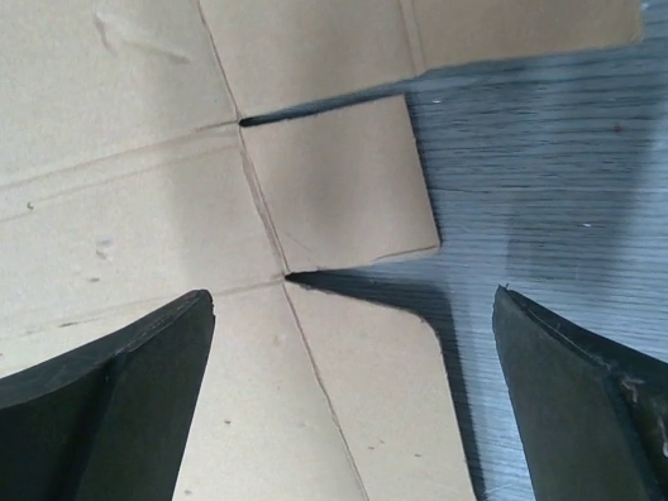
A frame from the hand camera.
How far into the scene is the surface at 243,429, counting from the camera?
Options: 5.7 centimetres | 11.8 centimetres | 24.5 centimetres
24.5 centimetres
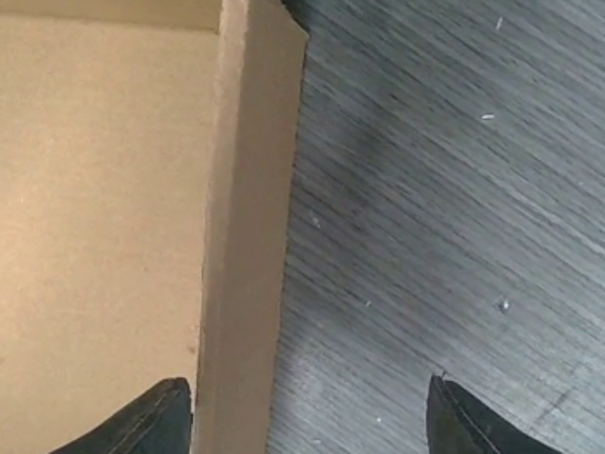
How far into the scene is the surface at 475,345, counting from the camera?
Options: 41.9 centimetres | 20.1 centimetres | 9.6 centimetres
20.1 centimetres
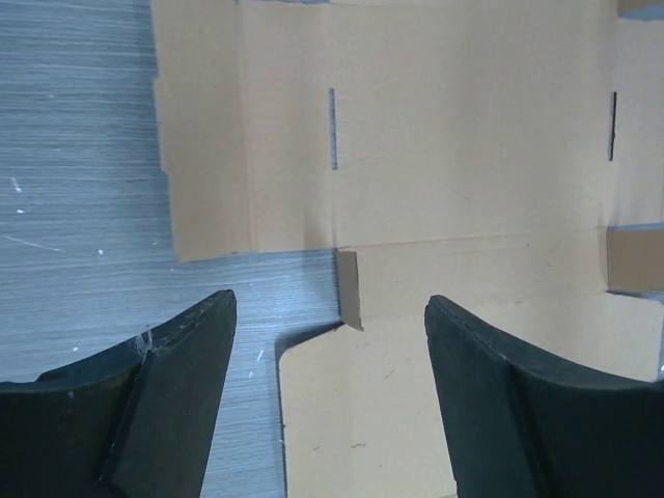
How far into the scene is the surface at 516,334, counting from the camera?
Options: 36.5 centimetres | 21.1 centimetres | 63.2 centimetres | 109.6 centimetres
36.5 centimetres
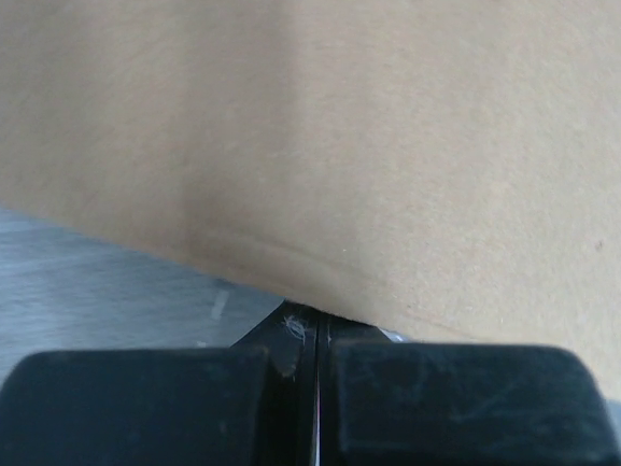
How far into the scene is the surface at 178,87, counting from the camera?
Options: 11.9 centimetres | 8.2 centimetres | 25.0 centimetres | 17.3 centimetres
11.9 centimetres
